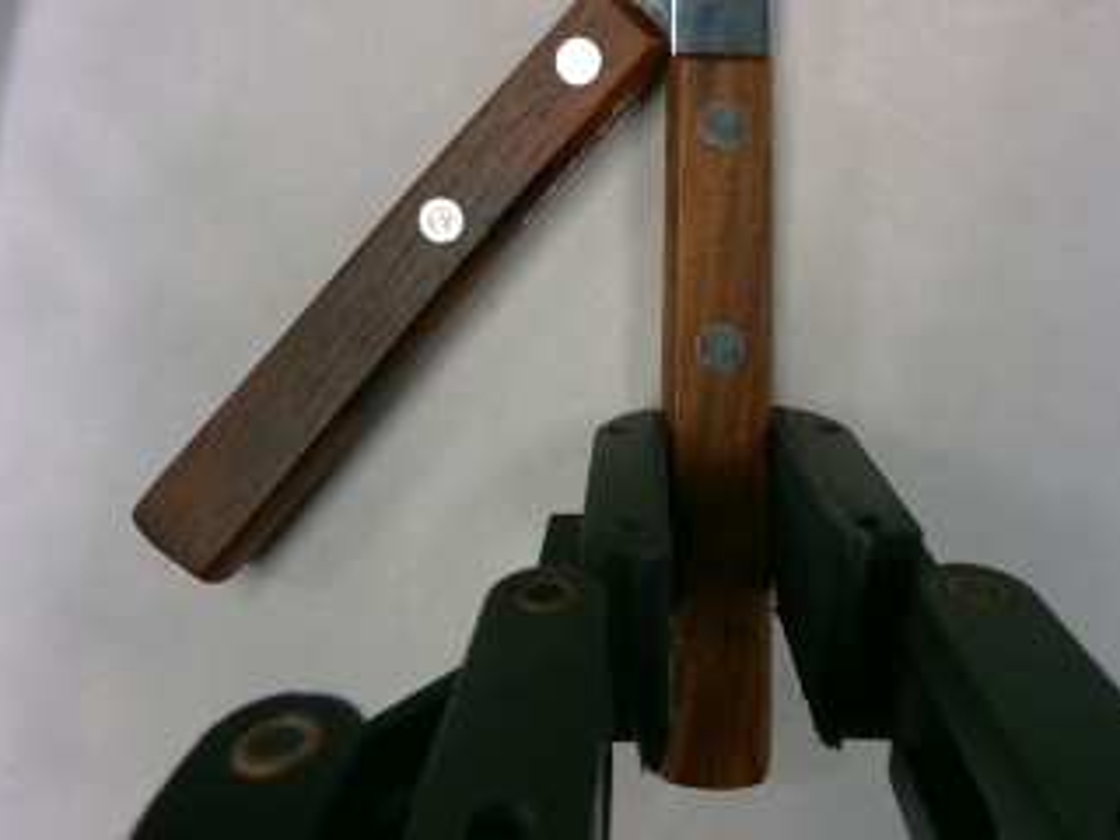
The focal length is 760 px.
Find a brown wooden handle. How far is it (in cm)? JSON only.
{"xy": [218, 498], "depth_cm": 10.4}
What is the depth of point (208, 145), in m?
0.11
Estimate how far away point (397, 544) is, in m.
0.11
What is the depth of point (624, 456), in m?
0.09
